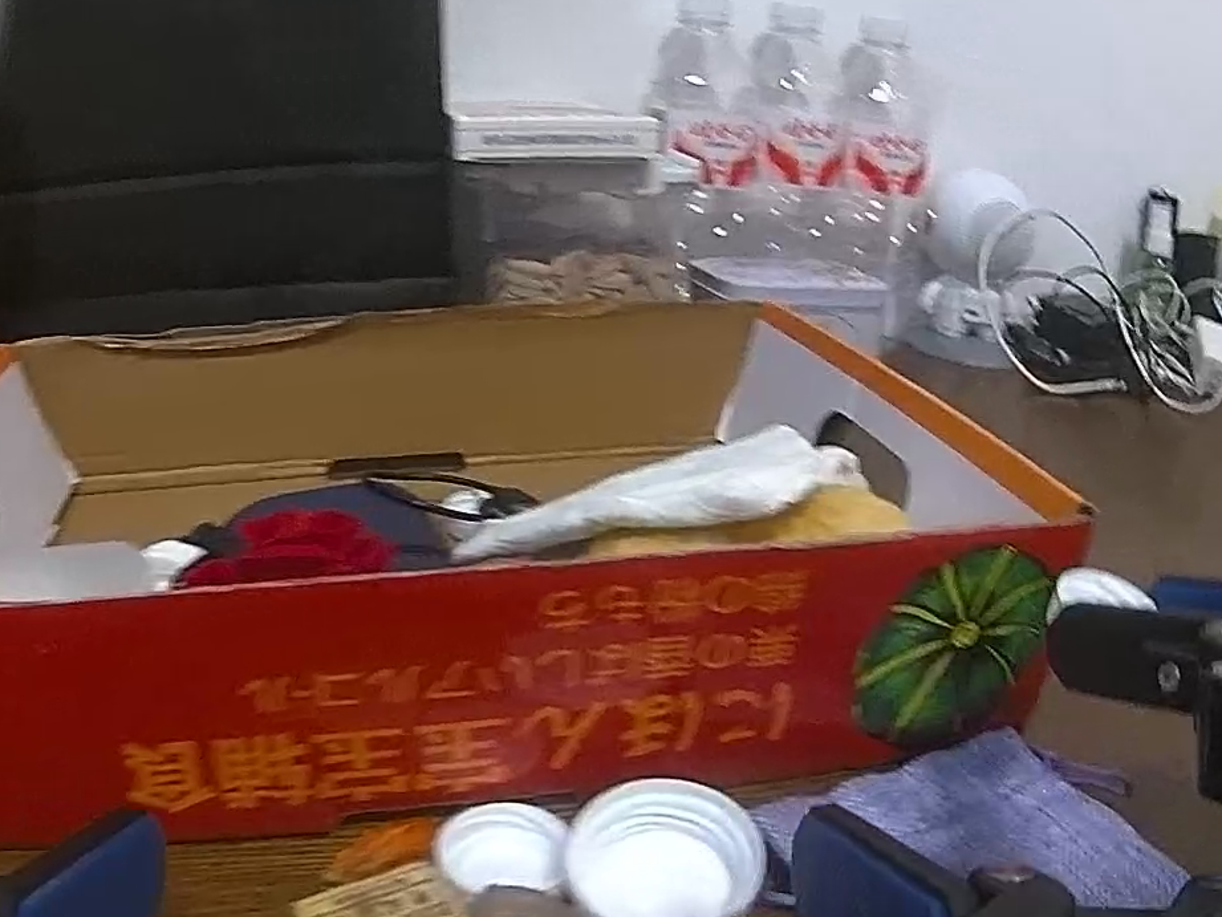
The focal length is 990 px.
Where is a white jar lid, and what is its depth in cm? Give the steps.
Location: (490, 843)
Endpoints: (433, 850), (565, 846)
Apparent size = √((565 − 433)² + (850 − 846)²) = 132 px
Physical size ≈ 2.9 cm
Distance = focal length × physical size / apparent size = 990 × 2.9 / 132 = 21.8 cm
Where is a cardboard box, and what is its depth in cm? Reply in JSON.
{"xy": [19, 700], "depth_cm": 19.3}
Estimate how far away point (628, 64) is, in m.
0.561
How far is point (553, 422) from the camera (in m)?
0.423
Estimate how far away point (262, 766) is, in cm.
21.0
